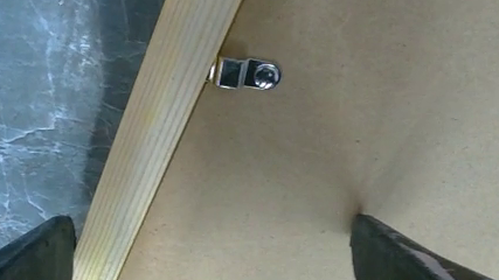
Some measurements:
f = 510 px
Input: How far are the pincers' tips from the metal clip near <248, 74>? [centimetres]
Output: About 4.7 cm
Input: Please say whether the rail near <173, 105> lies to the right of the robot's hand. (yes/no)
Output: No
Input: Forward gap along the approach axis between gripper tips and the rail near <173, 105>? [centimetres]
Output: About 2.0 cm
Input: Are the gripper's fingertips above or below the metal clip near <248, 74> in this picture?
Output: Below
